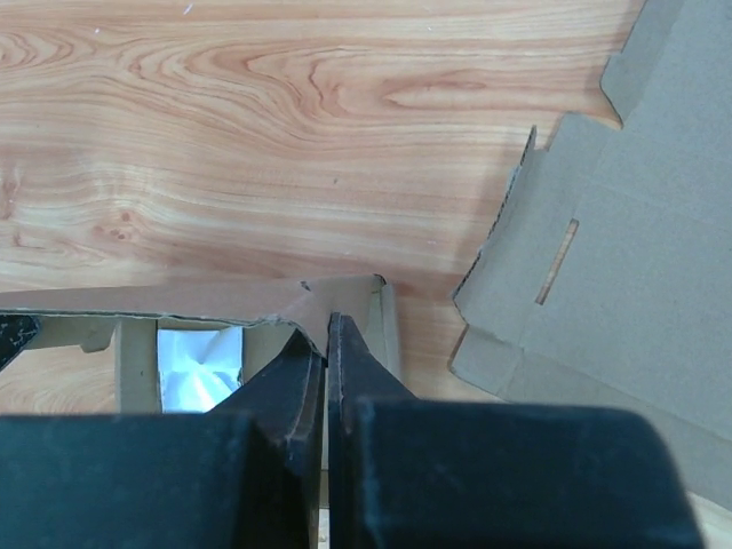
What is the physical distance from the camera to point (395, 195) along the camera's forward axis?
0.238 m

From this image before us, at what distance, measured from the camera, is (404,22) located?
0.824 feet

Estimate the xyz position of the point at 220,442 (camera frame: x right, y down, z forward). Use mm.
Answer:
(-10, 11, 33)

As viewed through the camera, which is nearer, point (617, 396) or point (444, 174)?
point (617, 396)

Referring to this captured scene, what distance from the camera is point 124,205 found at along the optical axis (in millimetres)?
268

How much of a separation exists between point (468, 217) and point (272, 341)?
109mm

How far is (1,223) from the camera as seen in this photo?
0.932 ft

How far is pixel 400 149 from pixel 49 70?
23.6 cm

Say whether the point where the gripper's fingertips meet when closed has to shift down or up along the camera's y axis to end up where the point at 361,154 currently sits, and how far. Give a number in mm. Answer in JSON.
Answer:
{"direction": "up", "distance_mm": 76}

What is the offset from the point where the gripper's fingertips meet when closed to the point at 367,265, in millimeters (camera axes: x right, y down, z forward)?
(19, -21, 87)

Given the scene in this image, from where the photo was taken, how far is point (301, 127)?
25.3 centimetres

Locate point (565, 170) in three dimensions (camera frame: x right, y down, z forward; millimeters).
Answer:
(87, -46, 223)

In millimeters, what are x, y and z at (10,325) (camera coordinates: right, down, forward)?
(-123, 18, 159)

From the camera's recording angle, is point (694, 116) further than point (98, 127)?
No

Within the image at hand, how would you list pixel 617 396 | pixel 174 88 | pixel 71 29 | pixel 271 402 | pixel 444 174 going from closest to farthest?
pixel 271 402
pixel 617 396
pixel 444 174
pixel 174 88
pixel 71 29

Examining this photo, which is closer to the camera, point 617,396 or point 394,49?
point 617,396

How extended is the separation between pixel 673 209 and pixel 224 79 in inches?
8.99

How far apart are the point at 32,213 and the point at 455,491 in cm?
32.9

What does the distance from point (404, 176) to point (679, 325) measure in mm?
131

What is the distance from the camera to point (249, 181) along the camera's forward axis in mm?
254

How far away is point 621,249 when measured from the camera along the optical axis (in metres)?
0.214

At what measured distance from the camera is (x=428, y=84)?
243 mm

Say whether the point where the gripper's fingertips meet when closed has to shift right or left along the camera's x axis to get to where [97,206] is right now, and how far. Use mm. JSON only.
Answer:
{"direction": "left", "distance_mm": 137}

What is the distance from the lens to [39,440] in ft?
0.102

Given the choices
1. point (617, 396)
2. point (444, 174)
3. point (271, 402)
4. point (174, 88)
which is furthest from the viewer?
point (174, 88)

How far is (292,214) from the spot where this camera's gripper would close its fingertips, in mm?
111

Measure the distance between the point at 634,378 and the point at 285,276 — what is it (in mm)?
157
